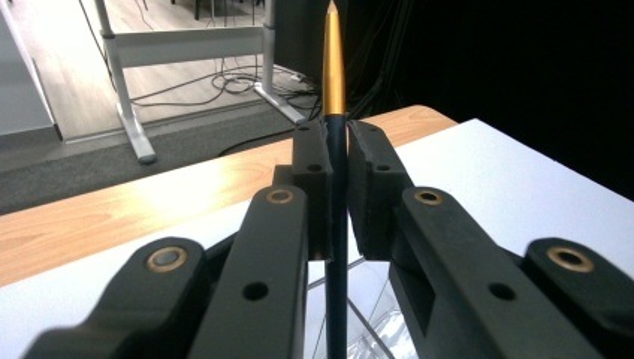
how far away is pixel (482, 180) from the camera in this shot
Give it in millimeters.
383
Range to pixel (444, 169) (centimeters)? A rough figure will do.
39
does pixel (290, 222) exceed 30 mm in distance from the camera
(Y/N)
Y.
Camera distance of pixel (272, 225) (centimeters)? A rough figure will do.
7
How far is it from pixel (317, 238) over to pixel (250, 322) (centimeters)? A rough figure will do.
4
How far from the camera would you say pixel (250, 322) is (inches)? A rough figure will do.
2
